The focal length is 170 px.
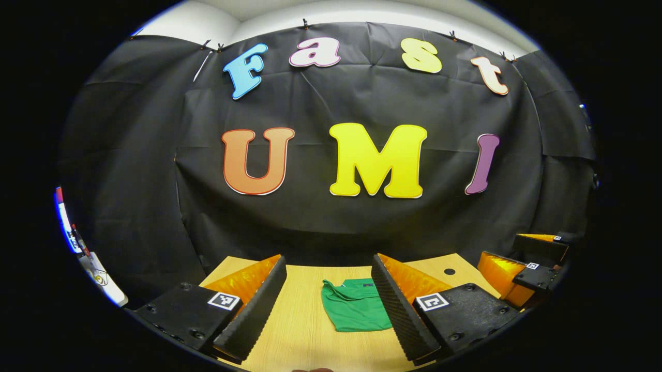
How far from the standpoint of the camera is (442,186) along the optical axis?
501mm

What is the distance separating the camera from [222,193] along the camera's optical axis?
52.9 cm

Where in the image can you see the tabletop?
[305, 336]

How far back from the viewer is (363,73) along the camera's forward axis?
47.5 cm

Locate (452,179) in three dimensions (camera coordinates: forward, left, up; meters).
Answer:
(0.487, -0.451, 0.040)

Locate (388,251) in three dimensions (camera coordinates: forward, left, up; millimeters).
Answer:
(575, -231, -281)

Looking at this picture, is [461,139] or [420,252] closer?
[461,139]

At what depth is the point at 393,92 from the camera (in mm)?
475

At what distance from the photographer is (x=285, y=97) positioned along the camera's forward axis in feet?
1.641

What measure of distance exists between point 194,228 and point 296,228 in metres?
0.491

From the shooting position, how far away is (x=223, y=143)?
509mm

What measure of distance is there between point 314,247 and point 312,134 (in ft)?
1.508

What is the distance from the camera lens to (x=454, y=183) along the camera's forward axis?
48.9 centimetres

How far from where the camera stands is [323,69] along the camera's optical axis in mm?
481

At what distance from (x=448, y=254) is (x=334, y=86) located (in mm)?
945

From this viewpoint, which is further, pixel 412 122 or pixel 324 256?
pixel 324 256

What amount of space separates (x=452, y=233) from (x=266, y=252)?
0.792m
